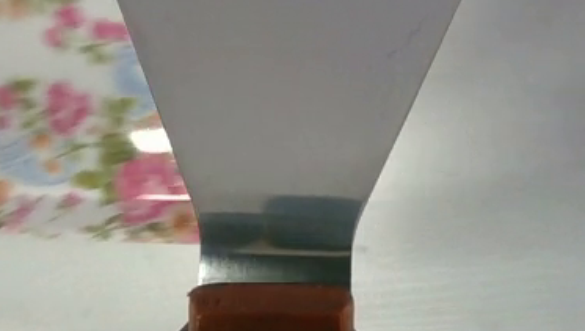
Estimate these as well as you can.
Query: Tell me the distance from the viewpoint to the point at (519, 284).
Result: approximately 23 centimeters
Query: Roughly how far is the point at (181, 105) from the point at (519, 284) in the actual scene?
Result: approximately 17 centimeters
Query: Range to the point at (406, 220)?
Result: approximately 24 centimeters
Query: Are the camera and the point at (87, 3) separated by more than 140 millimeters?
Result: yes
